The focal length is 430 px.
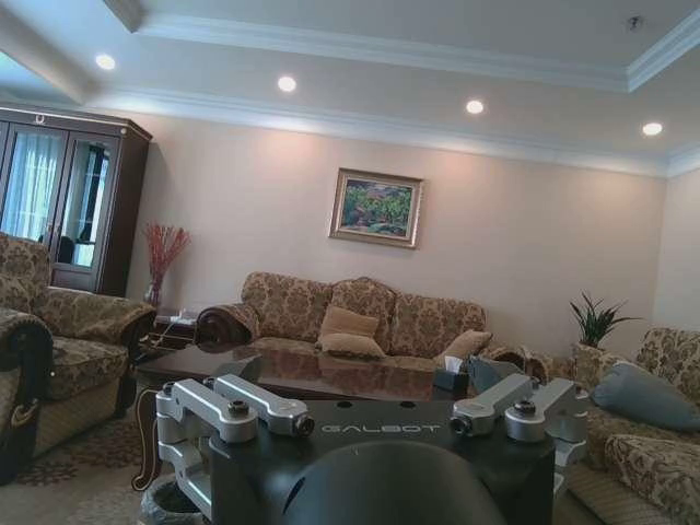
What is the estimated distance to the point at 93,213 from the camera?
3.673 metres

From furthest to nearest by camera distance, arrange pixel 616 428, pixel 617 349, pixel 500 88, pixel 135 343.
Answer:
pixel 617 349 > pixel 500 88 > pixel 135 343 > pixel 616 428

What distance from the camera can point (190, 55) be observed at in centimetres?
327.2

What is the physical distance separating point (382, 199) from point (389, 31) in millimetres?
1461

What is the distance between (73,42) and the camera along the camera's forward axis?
3.314 meters

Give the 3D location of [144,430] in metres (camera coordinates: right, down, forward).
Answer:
(-0.798, 0.663, 1.701)

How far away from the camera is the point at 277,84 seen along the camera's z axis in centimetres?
359.2

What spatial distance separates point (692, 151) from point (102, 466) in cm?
480.0

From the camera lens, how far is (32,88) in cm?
387.0

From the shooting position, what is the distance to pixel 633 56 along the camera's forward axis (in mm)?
2752

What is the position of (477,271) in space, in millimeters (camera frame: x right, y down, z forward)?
(1204, 62, 3878)

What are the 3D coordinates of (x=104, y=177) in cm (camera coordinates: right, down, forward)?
(-205.4, -74.7, 364.0)

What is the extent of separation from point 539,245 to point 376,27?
2350 mm

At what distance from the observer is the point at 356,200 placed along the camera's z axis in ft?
12.938

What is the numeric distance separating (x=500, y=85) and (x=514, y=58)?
0.225 metres

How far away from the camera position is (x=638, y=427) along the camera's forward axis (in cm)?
202.8

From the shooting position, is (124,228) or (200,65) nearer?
(200,65)

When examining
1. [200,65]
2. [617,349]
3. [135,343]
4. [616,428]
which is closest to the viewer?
[616,428]

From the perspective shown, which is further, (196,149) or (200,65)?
(196,149)

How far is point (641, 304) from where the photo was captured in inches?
150.38

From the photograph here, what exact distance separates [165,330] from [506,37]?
3059mm

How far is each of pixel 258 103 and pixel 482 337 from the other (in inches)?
112.23

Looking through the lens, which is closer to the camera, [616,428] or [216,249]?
[616,428]
